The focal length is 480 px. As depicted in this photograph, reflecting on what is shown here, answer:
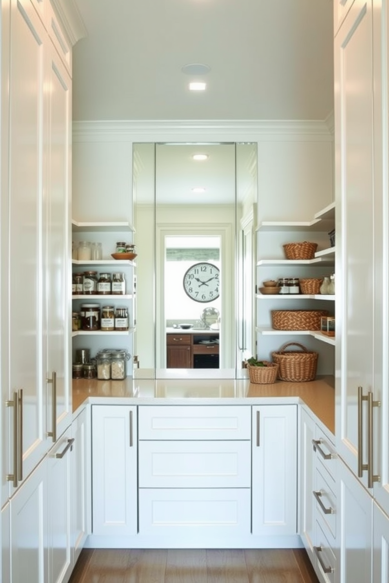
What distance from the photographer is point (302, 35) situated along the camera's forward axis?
6.97 feet

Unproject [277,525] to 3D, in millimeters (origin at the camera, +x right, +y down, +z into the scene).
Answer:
(445, 1253, 2553)

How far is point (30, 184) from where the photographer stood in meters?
1.48

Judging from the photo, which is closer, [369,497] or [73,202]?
[369,497]

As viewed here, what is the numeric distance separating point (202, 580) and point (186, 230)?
6.77 feet

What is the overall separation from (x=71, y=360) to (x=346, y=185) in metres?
1.37

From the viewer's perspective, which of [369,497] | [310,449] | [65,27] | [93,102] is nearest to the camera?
[369,497]

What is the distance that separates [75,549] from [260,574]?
0.93 meters

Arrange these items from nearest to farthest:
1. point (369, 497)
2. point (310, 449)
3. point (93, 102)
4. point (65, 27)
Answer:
1. point (369, 497)
2. point (65, 27)
3. point (310, 449)
4. point (93, 102)

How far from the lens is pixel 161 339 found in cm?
328

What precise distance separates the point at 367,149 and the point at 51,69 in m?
1.17

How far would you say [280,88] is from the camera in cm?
266

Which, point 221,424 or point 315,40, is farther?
point 221,424

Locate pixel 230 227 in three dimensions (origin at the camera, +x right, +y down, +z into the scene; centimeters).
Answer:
(25, -44, 327)

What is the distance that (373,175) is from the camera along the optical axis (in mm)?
1282

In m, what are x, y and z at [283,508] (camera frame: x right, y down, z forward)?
(0.48, 1.16, 2.55)

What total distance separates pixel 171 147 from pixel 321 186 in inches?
41.8

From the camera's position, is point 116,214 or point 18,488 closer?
point 18,488

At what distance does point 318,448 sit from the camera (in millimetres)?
2107

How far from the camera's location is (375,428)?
126 centimetres

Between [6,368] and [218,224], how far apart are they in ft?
7.33

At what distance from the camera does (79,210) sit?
128 inches

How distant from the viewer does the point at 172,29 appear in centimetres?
210
